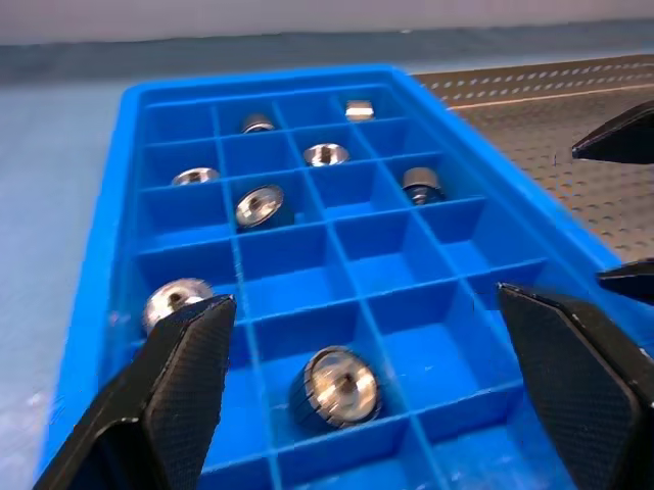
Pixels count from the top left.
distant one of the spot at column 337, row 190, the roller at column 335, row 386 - the spot at column 337, row 190
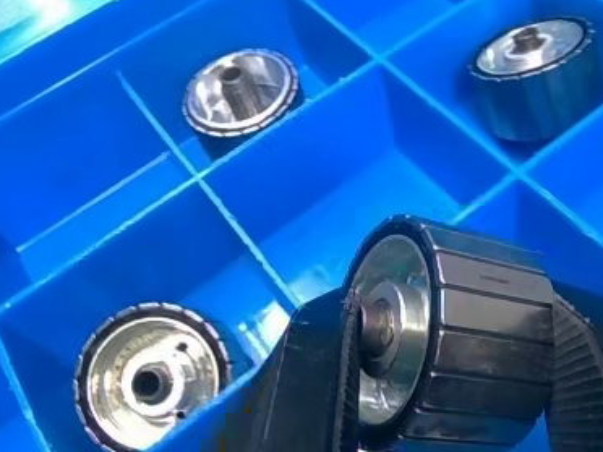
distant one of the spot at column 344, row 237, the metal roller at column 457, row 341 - the spot at column 344, row 237
